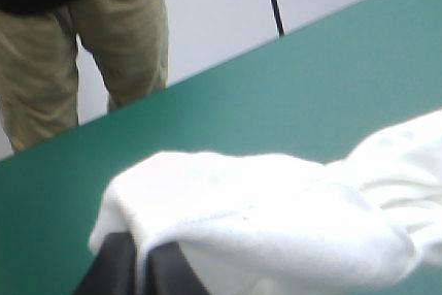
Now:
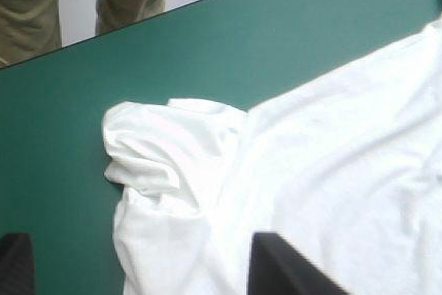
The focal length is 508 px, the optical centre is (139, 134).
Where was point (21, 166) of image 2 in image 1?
[52, 212]
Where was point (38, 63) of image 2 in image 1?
[61, 137]
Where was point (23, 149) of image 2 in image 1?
[52, 199]
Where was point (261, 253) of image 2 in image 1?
on the gripper
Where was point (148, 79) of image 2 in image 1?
[147, 139]
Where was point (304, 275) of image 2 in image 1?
on the gripper
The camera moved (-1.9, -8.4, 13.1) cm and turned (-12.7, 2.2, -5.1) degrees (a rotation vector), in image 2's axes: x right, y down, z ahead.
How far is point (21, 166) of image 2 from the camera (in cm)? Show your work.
Same point in image 1: (52, 212)
Lens distortion: small
Without the rotation = (52, 212) rotated by (12.7, -2.2, 5.1) degrees = (31, 90)
Parallax in y = 90 - 166 = -76 px
Pixels from centre = 90 - 134 = -44 px
Depth = (focal length × move down - pixels from centre × move ahead) / parallax = (508 × (-8.4) - (-44) × 13.1) / (-76) = (-4267.2 - (-576.4)) / (-76) = -3690.8 / (-76) = 48.6 cm
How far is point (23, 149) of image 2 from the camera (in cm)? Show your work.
Same point in image 1: (52, 199)
Lens distortion: small
Without the rotation = (52, 199) rotated by (12.7, -2.2, 5.1) degrees = (31, 77)
Parallax in y = 77 - 149 = -72 px
Pixels from centre = 77 - 134 = -57 px
Depth = (focal length × move down - pixels from centre × move ahead) / parallax = (508 × (-8.4) - (-57) × 13.1) / (-72) = (-4267.2 - (-746.7)) / (-72) = -3520.5 / (-72) = 48.9 cm
